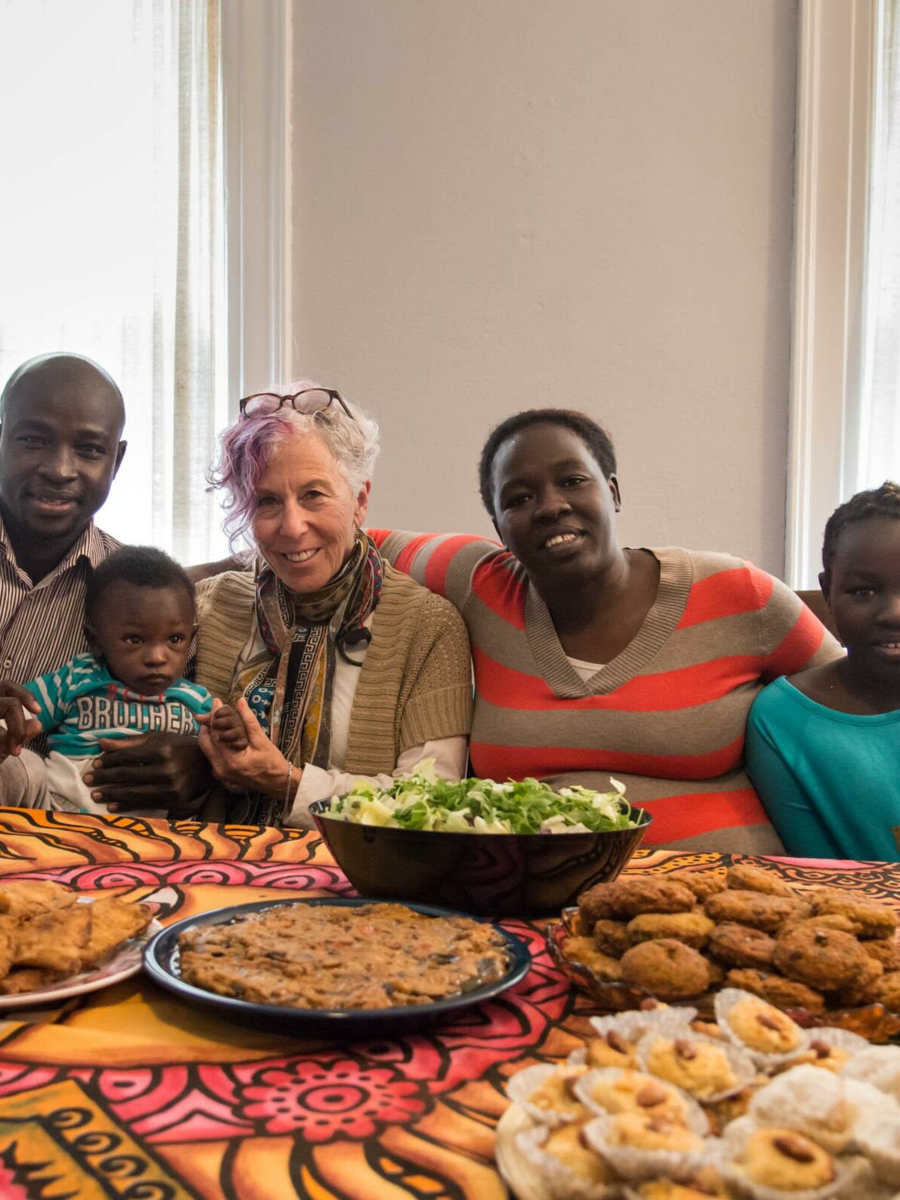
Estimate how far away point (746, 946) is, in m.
0.917
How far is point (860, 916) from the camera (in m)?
0.979
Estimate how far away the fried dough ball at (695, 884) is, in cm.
105.5
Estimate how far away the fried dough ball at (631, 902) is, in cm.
99.2
